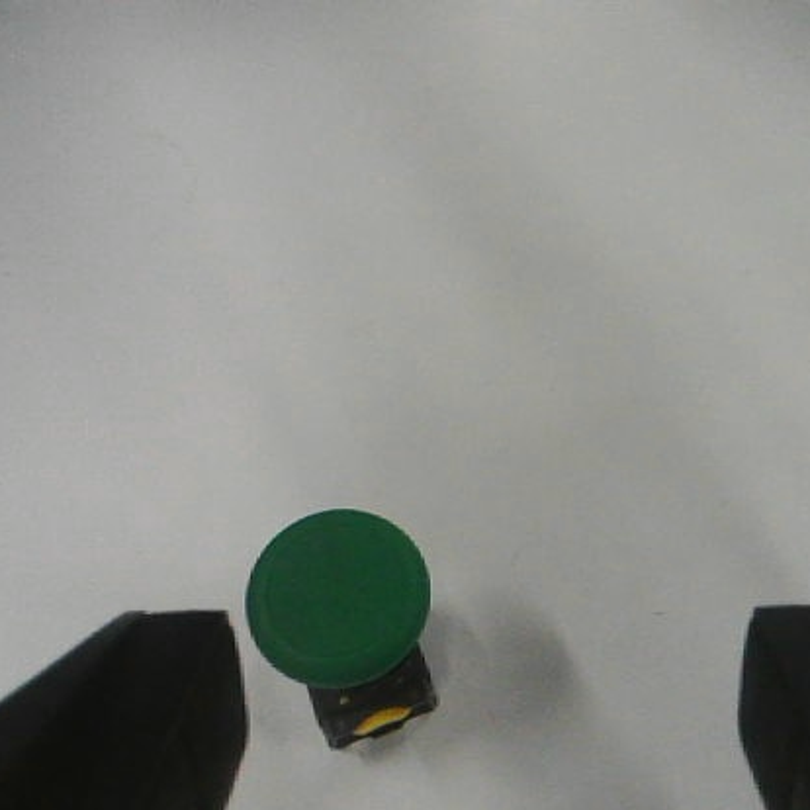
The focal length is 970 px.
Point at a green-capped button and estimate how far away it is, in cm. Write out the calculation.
Location: (339, 582)
Opposite edges: (247, 598), (429, 598)
Size in the image = 429 - 247 = 182 px
Actual size ≈ 3.7 cm
Distance from the camera = focal length × actual size / size in the image = 970 × 3.7 / 182 = 19.7 cm
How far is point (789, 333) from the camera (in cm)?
32.1
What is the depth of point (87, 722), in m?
0.088
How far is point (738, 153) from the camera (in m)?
0.359
